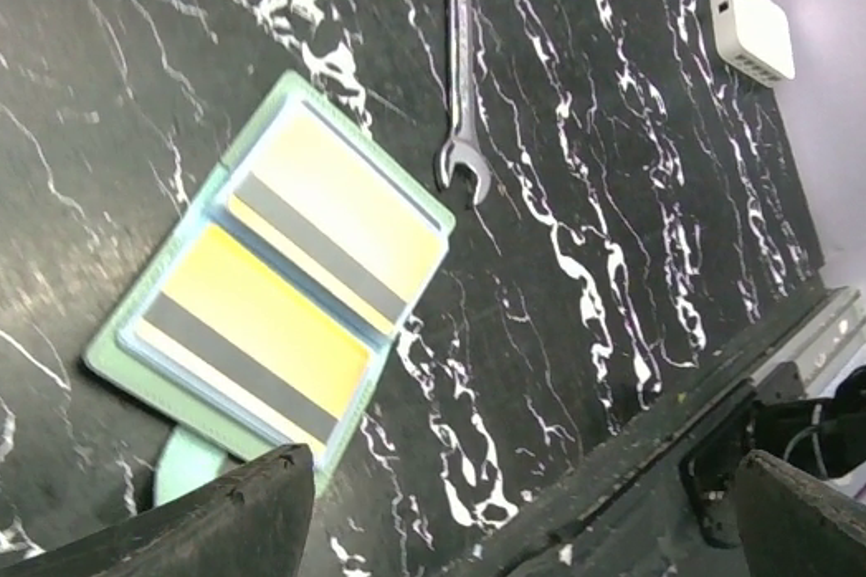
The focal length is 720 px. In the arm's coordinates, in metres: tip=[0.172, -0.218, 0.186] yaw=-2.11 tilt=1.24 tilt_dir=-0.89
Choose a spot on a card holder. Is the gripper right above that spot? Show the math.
Card holder: at (114, 356)
Spot straight below the gripper: (199, 494)
Error right in the image ~ -0.038 m
Error up in the image ~ 0.045 m
Image right, in the arm's axes = (cos(yaw), sin(yaw)) = (cos(-2.11), sin(-2.11)) = (-0.513, -0.858)
Image up, in the arm's axes = (-sin(yaw), cos(yaw)) = (0.858, -0.513)
Move = error right * image right + error up * image up = -0.038 * (-0.513, -0.858) + 0.045 * (0.858, -0.513) = (0.058, 0.010) m
Goal = tip + move = (0.172, -0.218) + (0.058, 0.010) = (0.230, -0.208) m
Distance to move = sqrt(0.058**2 + 0.010**2) = 0.059 m
Lined up (within 0.02 m)? 0.059 >= 0.02, so no
